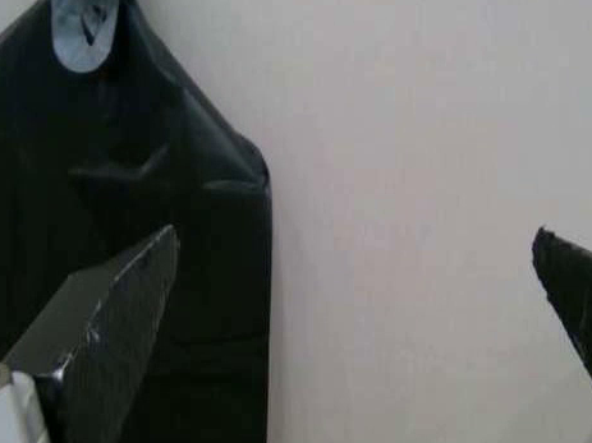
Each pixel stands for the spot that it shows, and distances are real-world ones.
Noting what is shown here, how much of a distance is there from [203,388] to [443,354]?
23.3 cm

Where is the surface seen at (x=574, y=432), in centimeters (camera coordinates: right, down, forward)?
(29.2, 16.5, 41.9)

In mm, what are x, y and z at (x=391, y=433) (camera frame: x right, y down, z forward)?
(100, 165, 425)

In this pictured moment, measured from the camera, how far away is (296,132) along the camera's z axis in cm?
38.4

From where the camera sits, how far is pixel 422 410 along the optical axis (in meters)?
0.42

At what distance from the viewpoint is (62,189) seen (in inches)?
13.57

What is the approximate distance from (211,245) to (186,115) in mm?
83

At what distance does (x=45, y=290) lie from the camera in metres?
0.35

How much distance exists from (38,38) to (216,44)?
13.9 cm

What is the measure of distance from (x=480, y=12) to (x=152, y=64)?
282mm

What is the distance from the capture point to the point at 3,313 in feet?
1.16

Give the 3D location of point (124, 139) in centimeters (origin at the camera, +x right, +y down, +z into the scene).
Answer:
(-13.9, -5.0, 34.3)

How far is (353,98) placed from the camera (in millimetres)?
378

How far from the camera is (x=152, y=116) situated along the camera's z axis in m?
0.34

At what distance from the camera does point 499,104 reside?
1.227 feet

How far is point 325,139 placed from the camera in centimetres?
38.4

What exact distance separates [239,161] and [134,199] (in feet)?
0.29

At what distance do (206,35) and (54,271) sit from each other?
0.656ft
